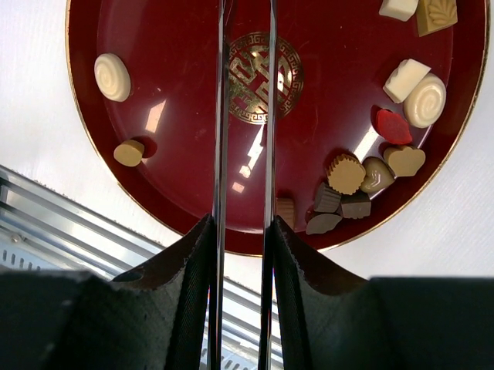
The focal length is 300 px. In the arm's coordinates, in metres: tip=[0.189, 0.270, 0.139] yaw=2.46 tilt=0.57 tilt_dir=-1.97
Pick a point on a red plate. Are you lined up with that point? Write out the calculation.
Red plate: at (340, 50)
Going straight down, the gripper lands at: (269, 161)
Gap right in the image ≈ 0.050 m
Gap up in the image ≈ 0.089 m
Image right, in the arm's axes = (cos(yaw), sin(yaw)) = (cos(2.46), sin(2.46)) = (-0.777, 0.630)
Image up, in the arm's axes = (-sin(yaw), cos(yaw)) = (-0.630, -0.777)
Move = gap right * image right + gap up * image up = 0.050 * (-0.777, 0.630) + 0.089 * (-0.630, -0.777) = (-0.095, -0.038) m
New position = tip + move = (0.189, 0.270) + (-0.095, -0.038) = (0.094, 0.232) m
Distance to move = sqrt((-0.095)^2 + (-0.038)^2) = 0.102 m
Lined up (within 0.02 m)? 0.102 >= 0.02, so no
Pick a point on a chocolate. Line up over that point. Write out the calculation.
Chocolate: at (326, 202)
Going straight down, the gripper lands at: (269, 161)
Gap right in the image ≈ 0.050 m
Gap up in the image ≈ -0.029 m
Image right, in the arm's axes = (cos(yaw), sin(yaw)) = (cos(2.46), sin(2.46)) = (-0.777, 0.630)
Image up, in the arm's axes = (-sin(yaw), cos(yaw)) = (-0.630, -0.777)
Move = gap right * image right + gap up * image up = 0.050 * (-0.777, 0.630) + (-0.029) * (-0.630, -0.777) = (-0.021, 0.054) m
New position = tip + move = (0.189, 0.270) + (-0.021, 0.054) = (0.168, 0.324) m
Distance to move = sqrt((-0.021)^2 + 0.054^2) = 0.058 m
Already lined up (within 0.02 m)? 0.058 >= 0.02, so no
